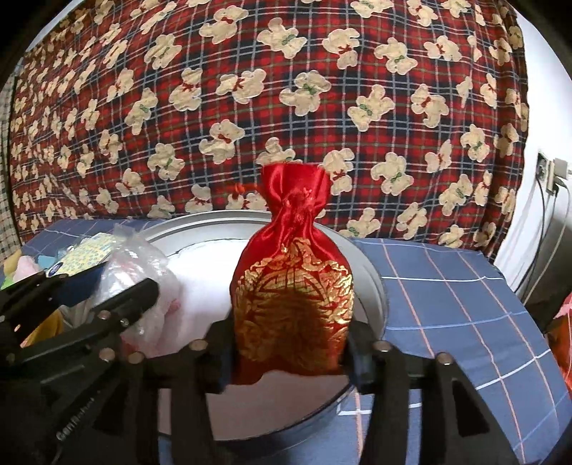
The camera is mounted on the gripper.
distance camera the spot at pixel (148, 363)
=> 6.5cm
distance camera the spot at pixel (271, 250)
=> 9.0cm
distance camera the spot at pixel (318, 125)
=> 29.9cm
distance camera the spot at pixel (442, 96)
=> 23.2cm
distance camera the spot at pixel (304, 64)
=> 24.2cm
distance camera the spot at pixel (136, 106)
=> 25.6cm
